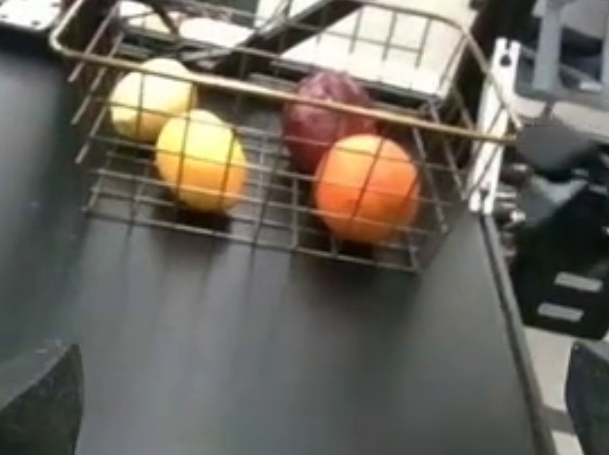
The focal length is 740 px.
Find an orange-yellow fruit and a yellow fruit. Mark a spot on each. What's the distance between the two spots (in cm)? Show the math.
Orange-yellow fruit: pixel (365, 184), depth ≈ 47.9 cm
Yellow fruit: pixel (200, 150), depth ≈ 49.0 cm
Difference across the image ≈ 11.1 cm
Depth difference = 49.0 − 47.9 = 1.1 cm
Distance = √(difference across the image² + depth difference²) = √(11.1² + 1.1²) = 11.2 cm
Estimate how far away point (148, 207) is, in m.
0.514
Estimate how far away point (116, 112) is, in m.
0.558
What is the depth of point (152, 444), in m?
0.358
